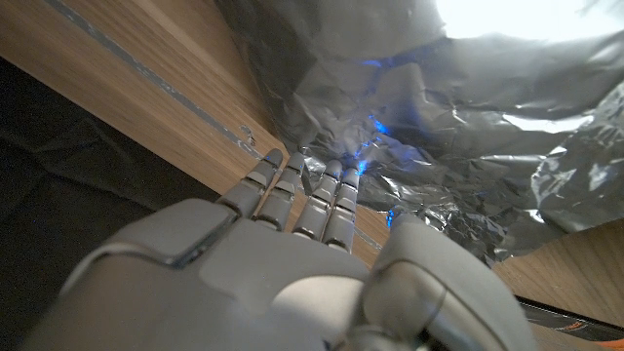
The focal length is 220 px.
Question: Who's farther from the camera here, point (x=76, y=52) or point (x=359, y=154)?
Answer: point (x=76, y=52)

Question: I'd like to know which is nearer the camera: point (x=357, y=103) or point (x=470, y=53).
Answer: point (x=470, y=53)

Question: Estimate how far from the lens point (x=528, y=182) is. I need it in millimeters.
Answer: 121 millimeters

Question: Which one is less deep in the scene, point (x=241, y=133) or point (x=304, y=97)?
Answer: point (x=304, y=97)

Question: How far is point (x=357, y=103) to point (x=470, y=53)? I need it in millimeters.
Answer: 55 millimeters

